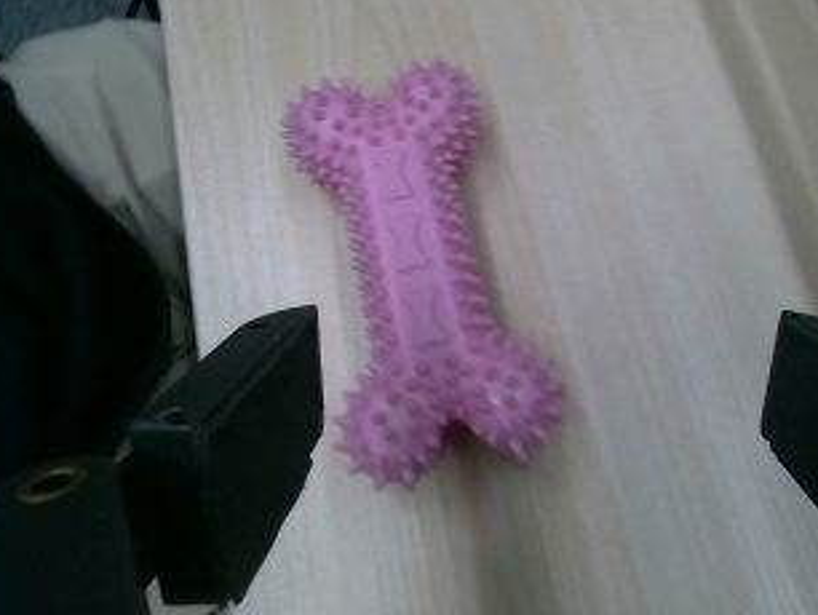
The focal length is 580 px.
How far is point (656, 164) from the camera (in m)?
0.190
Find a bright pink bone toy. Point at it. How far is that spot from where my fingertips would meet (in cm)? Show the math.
Where the fingertips would meet: pixel (531, 327), depth ≈ 11.2 cm
Bright pink bone toy: pixel (380, 151), depth ≈ 16.1 cm
Ahead = object depth − fingertip depth = 16.1 − 11.2 = 4.9 cm
Right of the fingertips ≈ -3.8 cm
Down from the fingertips ≈ -4.6 cm
Straight-line distance = √(ahead² + right² + down²) = √(4.9² + (-3.8)² + (-4.6)²) = 7.7 cm
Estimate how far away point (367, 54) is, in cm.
20.2
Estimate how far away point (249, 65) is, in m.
0.200
